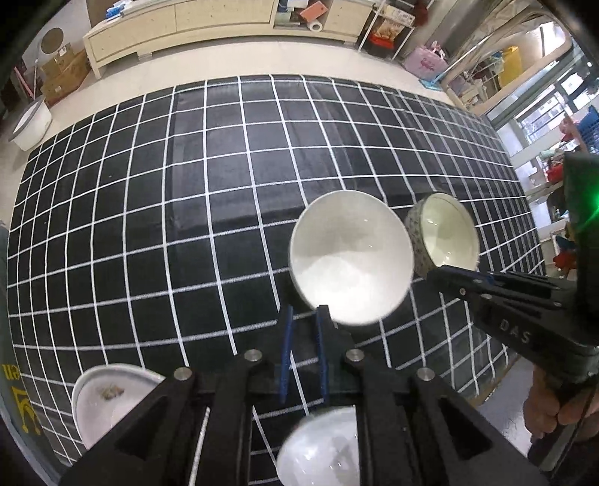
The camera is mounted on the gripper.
(1) What depth does the camera see the point at 283,180 at (cm)? Round it.
Solution: 26 centimetres
(2) distance camera the point at 409,180
(in cm) Round it.
Solution: 30 centimetres
(3) How much extra distance from the camera does the point at 273,57 have compared with the point at 184,241 (cm)? Round it.
Solution: 70 centimetres
